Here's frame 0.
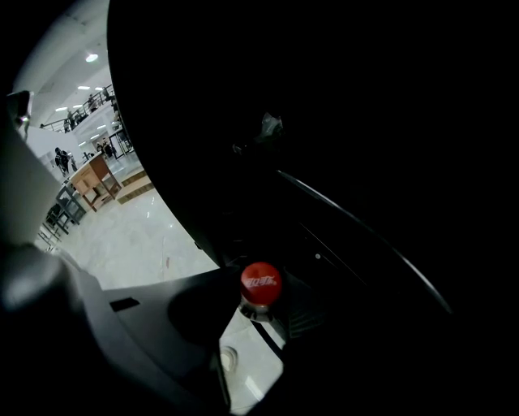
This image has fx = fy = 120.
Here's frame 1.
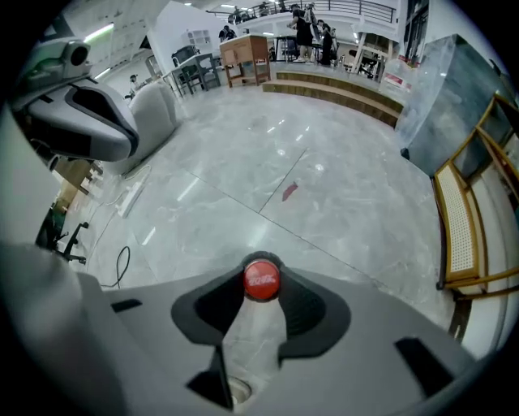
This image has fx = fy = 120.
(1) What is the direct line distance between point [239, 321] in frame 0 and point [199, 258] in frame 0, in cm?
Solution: 45.4
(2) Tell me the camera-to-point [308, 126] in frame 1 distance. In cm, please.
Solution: 64.5
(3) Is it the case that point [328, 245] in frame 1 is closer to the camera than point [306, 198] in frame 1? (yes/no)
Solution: Yes.
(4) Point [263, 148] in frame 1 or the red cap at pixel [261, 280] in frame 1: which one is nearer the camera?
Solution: red cap at pixel [261, 280] in frame 1
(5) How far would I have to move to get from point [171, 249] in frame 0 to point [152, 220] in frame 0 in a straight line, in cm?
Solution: 49.3
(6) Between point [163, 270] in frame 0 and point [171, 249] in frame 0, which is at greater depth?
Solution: point [171, 249] in frame 0
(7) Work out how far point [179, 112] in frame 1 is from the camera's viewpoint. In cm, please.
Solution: 129.3
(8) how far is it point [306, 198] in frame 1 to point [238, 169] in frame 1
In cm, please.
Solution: 30.7
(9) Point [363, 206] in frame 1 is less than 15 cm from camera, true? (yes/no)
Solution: No.
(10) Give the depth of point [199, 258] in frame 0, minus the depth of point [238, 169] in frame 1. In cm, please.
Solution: 21.5
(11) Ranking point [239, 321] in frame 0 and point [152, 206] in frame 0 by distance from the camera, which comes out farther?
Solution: point [152, 206] in frame 0
